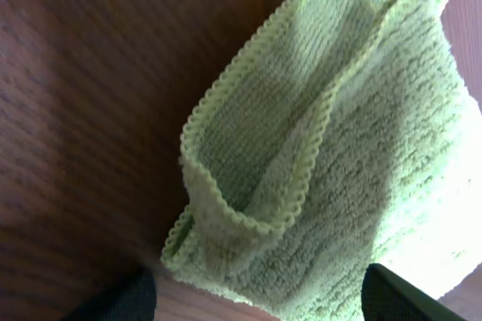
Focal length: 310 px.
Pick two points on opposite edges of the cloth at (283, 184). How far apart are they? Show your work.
Physical size ~ 10.6 cm
Edge pixels: (173, 229), (478, 106)
Size in the image = sqrt((478 - 173)**2 + (229 - 106)**2) = 329 px
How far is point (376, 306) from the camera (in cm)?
7.2
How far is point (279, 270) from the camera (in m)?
0.090
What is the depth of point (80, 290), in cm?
8.5
